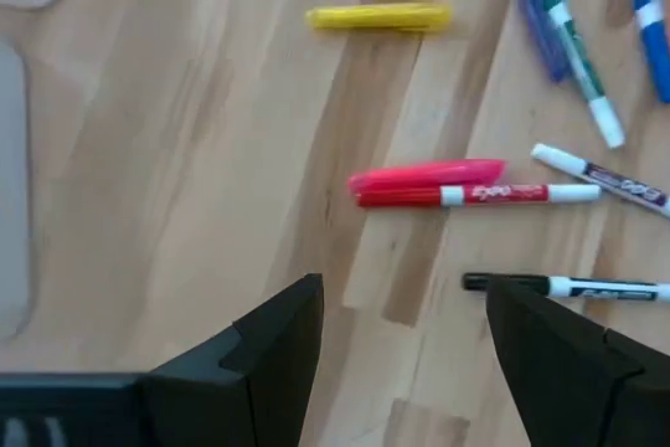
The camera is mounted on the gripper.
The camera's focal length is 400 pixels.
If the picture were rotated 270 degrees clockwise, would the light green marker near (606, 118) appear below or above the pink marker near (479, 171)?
Above.
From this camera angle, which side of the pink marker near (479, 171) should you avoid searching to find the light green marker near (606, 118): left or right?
Left.
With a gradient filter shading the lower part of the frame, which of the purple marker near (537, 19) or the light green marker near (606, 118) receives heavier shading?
The light green marker.
